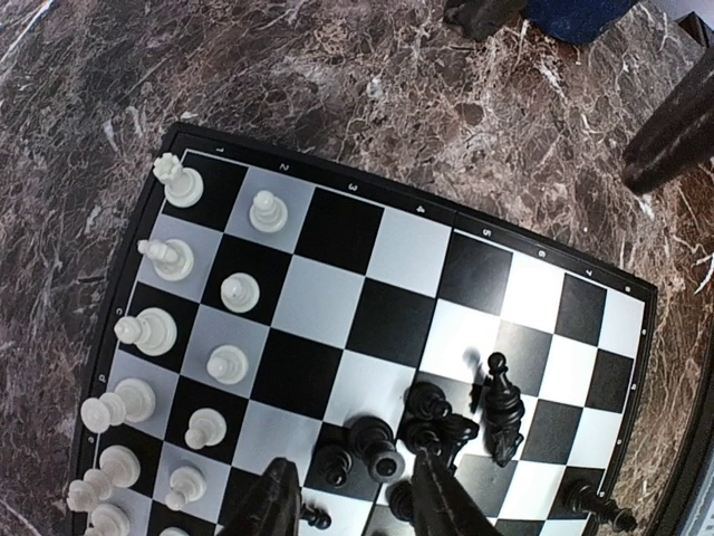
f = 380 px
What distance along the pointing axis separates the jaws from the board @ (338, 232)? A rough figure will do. 9 cm.
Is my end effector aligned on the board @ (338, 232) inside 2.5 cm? No.
